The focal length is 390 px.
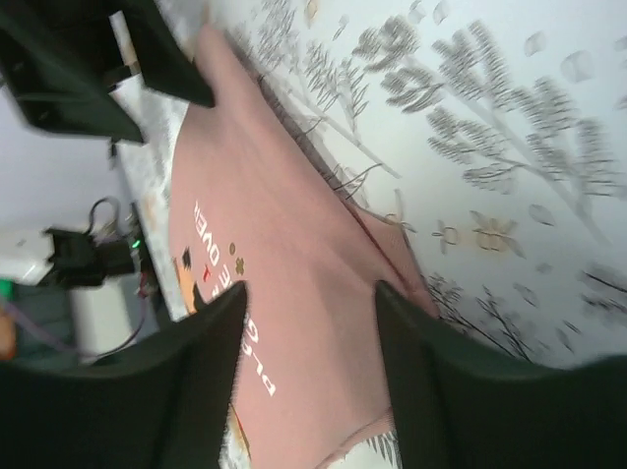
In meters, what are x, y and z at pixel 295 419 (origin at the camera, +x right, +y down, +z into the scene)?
(-0.009, 0.094, 0.194)

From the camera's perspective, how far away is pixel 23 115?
0.236 m

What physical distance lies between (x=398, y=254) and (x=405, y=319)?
0.140ft

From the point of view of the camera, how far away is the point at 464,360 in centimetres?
7.4

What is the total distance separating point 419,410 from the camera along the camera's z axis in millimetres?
94

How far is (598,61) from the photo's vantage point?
0.293ft

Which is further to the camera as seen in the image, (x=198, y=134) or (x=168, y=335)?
(x=198, y=134)

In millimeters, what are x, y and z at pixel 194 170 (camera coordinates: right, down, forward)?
(-86, -46, 281)

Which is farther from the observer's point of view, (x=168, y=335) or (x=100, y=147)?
(x=100, y=147)

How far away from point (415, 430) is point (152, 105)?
1.531ft

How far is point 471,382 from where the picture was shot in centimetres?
6.3

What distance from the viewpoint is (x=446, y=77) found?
0.124 m

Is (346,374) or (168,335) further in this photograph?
(346,374)

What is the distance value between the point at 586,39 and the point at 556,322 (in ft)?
0.234

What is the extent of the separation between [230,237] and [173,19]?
237 mm

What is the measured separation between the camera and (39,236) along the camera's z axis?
53.3 cm

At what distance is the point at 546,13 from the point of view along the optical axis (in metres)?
0.097

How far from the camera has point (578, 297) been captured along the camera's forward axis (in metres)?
0.099

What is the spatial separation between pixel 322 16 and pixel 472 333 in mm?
145

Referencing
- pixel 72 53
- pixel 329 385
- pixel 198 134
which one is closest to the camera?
pixel 329 385

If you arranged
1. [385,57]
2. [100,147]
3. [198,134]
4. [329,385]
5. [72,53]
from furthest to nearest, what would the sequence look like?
[100,147] → [198,134] → [72,53] → [329,385] → [385,57]

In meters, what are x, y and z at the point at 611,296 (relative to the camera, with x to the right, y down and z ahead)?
(0.073, 0.015, 0.093)

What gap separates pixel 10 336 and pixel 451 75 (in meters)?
2.725
